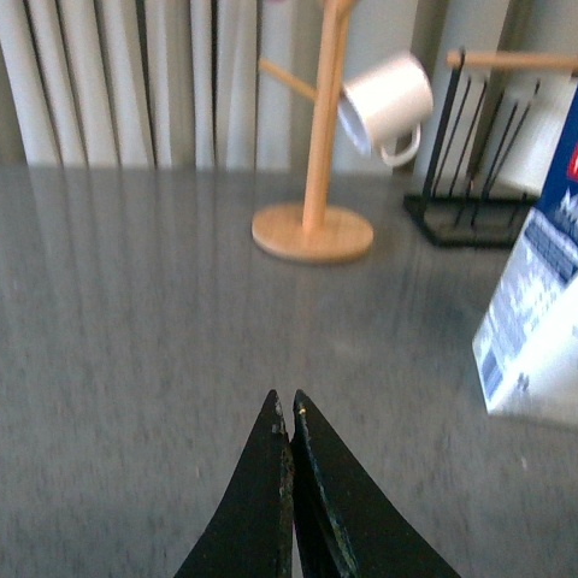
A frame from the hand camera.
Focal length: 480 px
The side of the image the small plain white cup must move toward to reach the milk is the right.
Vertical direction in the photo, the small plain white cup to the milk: down.
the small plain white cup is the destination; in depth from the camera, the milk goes farther
